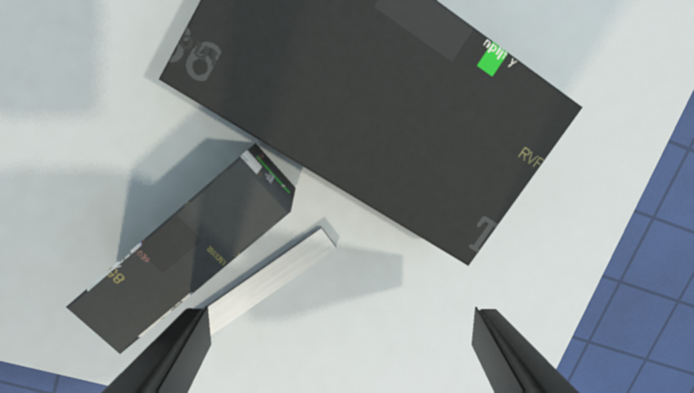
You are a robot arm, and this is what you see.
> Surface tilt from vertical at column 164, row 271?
About 90 degrees
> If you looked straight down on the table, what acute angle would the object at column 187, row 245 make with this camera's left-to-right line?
About 40 degrees
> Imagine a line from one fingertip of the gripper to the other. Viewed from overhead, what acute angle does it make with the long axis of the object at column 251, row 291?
About 35 degrees
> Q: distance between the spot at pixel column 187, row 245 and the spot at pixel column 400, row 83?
About 7 cm
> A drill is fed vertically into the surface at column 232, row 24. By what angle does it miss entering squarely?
About 0 degrees
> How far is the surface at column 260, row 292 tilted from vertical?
About 90 degrees
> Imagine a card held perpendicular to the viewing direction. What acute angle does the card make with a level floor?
About 14 degrees
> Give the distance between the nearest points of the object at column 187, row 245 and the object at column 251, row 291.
About 1 cm
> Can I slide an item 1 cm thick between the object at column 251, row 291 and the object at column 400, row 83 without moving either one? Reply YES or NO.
YES
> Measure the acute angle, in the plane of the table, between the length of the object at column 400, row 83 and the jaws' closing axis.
About 32 degrees
